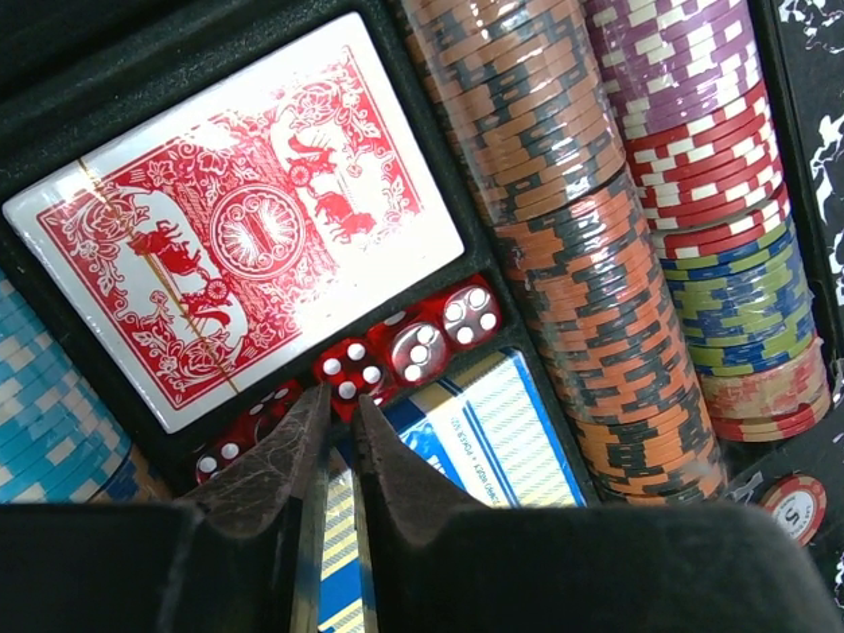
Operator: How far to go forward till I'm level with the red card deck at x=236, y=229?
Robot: ~2.3 centimeters
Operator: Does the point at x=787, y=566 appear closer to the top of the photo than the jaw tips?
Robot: no
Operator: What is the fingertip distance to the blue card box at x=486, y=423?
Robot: ~4.7 centimeters
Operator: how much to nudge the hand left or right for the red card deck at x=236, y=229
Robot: left 2.3 centimeters
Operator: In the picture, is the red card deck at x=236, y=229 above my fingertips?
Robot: yes
